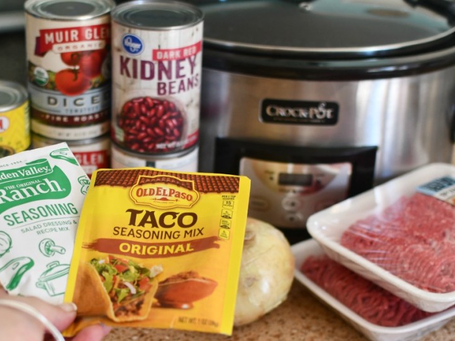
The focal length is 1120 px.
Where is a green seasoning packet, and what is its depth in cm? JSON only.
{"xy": [23, 215], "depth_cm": 81.1}
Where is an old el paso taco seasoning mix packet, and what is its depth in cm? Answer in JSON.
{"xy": [159, 251], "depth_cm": 81.4}
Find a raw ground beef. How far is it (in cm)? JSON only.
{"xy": [360, 293], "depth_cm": 92.6}
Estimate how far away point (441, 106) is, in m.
1.032
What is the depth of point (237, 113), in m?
1.021
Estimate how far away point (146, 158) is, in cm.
97.4
